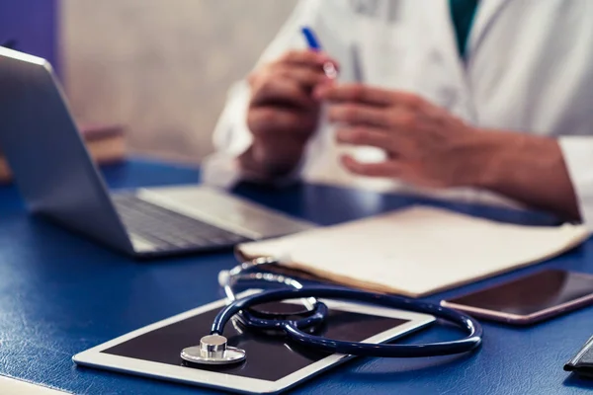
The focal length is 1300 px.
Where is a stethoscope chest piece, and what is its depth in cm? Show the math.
Pixel: (212, 352)
Edge pixels: (181, 352), (244, 352)
Apparent span = 244 - 181 = 63 px
True span ≈ 4.1 cm
Depth = focal length × true span / apparent span = 1300 × 4.1 / 63 = 84.6 cm
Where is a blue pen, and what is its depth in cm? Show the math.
Pixel: (317, 47)
Edge pixels: (303, 27), (334, 78)
Apparent span = √((334 - 303)² + (78 - 27)²) = 60 px
True span ≈ 7.1 cm
Depth = focal length × true span / apparent span = 1300 × 7.1 / 60 = 153.8 cm
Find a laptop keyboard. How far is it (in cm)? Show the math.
Pixel: (169, 226)
Edge pixels: (118, 211), (248, 239)
Apparent span = √((248 - 118)² + (239 - 211)²) = 133 px
True span ≈ 12.9 cm
Depth = focal length × true span / apparent span = 1300 × 12.9 / 133 = 126.1 cm
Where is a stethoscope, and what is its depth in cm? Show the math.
Pixel: (314, 317)
Edge pixels: (216, 317), (480, 329)
Apparent span = √((480 - 216)² + (329 - 317)²) = 264 px
True span ≈ 18.2 cm
Depth = focal length × true span / apparent span = 1300 × 18.2 / 264 = 89.6 cm
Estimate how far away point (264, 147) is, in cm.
161.9
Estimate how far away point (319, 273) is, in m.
1.084
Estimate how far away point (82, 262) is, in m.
1.144
